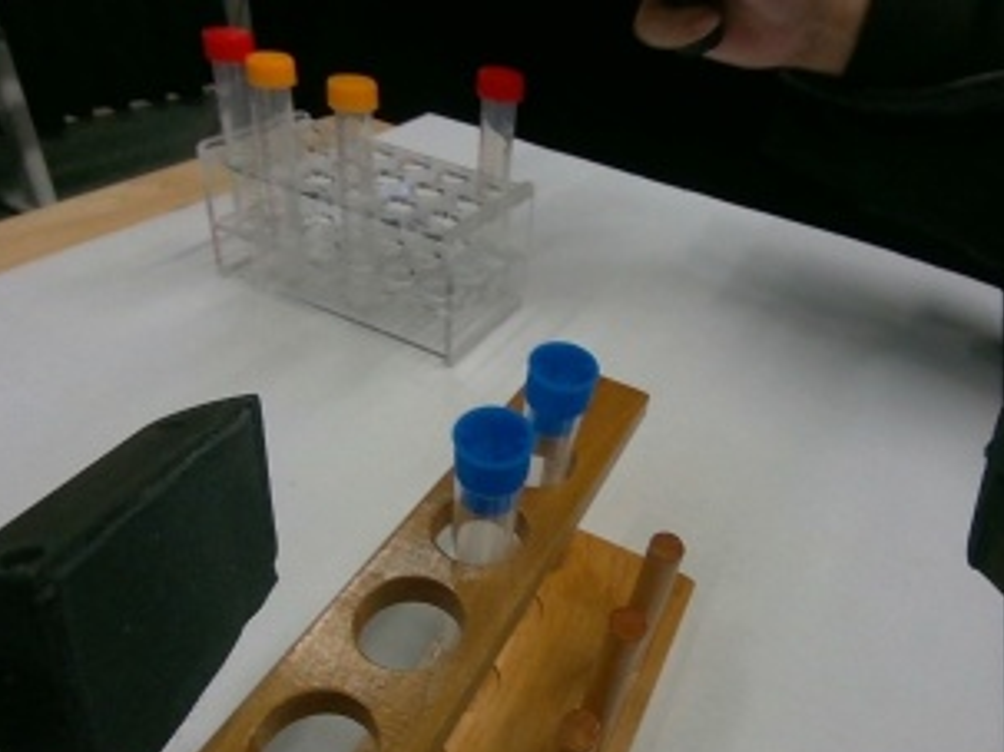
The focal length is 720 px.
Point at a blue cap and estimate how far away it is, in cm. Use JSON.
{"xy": [561, 382], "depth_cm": 16.4}
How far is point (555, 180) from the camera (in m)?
0.576
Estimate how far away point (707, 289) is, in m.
0.463
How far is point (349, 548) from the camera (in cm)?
26.7
